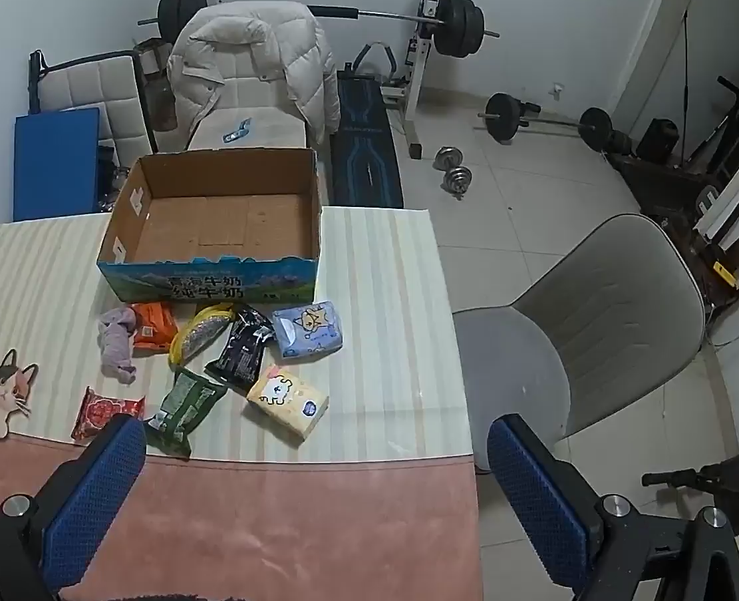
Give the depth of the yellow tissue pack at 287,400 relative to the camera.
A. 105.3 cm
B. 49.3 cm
B
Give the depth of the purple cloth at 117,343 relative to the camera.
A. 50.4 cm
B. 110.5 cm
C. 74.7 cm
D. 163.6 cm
A
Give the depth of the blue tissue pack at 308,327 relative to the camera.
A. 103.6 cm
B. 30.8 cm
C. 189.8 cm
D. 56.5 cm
D
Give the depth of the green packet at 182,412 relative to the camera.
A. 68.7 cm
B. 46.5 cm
B
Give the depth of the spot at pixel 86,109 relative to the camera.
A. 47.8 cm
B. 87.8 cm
B
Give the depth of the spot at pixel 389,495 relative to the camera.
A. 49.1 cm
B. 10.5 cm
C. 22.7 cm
A
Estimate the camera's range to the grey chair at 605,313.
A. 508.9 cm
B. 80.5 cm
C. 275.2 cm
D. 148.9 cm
B
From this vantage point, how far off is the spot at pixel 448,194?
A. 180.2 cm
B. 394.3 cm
A
